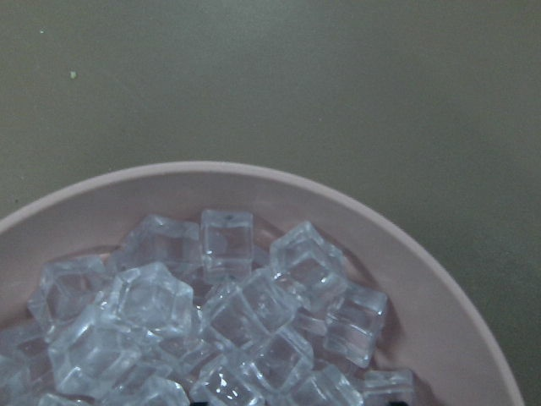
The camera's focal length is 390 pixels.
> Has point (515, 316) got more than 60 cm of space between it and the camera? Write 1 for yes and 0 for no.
0
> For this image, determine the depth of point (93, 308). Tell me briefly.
From the lens, point (93, 308) is about 0.146 m away.
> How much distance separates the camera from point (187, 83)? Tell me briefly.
Along the camera's viewing axis, point (187, 83) is 0.239 m out.
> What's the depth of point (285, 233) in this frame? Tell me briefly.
Point (285, 233) appears at a camera distance of 0.162 m.
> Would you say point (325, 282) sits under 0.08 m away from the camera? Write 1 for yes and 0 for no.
0
